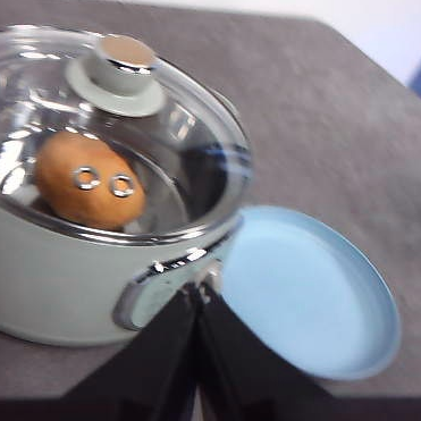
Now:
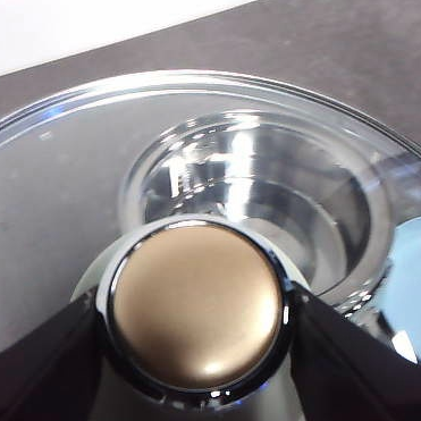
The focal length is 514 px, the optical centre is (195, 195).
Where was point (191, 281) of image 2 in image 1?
moved
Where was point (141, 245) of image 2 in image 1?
moved
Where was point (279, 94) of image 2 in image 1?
moved
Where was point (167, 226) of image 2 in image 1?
moved
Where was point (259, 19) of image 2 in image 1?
[116, 15]
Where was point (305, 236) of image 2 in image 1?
[150, 185]
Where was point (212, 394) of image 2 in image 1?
moved
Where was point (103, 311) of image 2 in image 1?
moved
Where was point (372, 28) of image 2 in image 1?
[222, 55]
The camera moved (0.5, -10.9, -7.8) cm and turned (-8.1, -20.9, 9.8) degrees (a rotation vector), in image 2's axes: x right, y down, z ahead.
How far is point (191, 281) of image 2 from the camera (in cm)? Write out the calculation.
Same point in image 1: it moved, so can't triangulate
Estimated depth ≈ 11.0 cm
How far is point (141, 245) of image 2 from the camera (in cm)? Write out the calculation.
Same point in image 1: it moved, so can't triangulate
Estimated depth ≈ 11.5 cm
